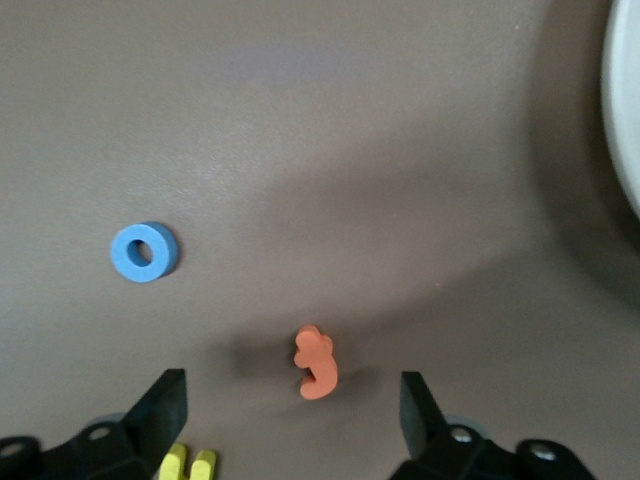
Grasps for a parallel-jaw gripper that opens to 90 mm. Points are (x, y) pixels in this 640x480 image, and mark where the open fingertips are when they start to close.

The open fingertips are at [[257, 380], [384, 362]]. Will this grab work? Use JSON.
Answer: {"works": true}

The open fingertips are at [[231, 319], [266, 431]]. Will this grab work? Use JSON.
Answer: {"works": false, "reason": "misses"}

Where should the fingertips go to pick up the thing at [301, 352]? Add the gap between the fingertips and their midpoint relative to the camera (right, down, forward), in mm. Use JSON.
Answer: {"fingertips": [[274, 365], [362, 354]], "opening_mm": 39, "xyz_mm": [-2, 52, 169]}

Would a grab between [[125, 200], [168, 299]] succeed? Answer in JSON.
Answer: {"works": true}

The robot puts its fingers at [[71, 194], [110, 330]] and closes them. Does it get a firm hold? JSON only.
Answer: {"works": false, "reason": "misses"}

